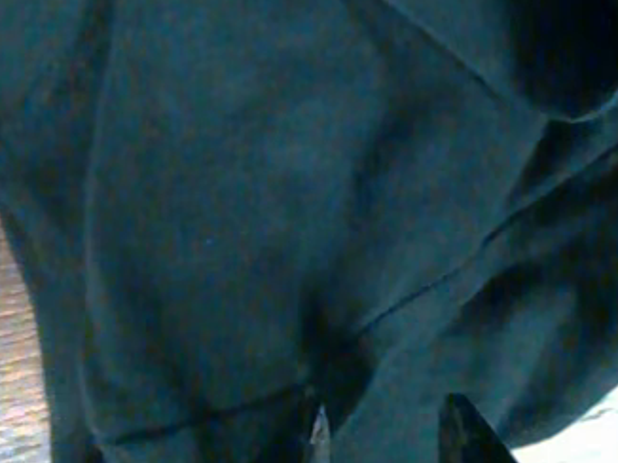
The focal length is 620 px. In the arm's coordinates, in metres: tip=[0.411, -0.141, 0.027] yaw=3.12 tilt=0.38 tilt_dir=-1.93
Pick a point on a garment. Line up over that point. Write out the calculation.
Garment: pixel (402, 126)
Spot straight below the gripper: (364, 359)
Error right in the image ~ 0.007 m
Error up in the image ~ 0.047 m
Image right, in the arm's axes = (cos(yaw), sin(yaw)) = (cos(3.12), sin(3.12)) = (-1.000, 0.022)
Image up, in the arm's axes = (-sin(yaw), cos(yaw)) = (-0.022, -1.000)
Move = error right * image right + error up * image up = 0.007 * (-1.000, 0.022) + 0.047 * (-0.022, -1.000) = (-0.008, -0.047) m
Target = tip + move = (0.411, -0.141) + (-0.008, -0.047) = (0.403, -0.188) m
Length of the move = sqrt((-0.008)**2 + (-0.047)**2) = 0.048 m
Lined up before the move (within 0.02 m)? 0.048 >= 0.02, so no
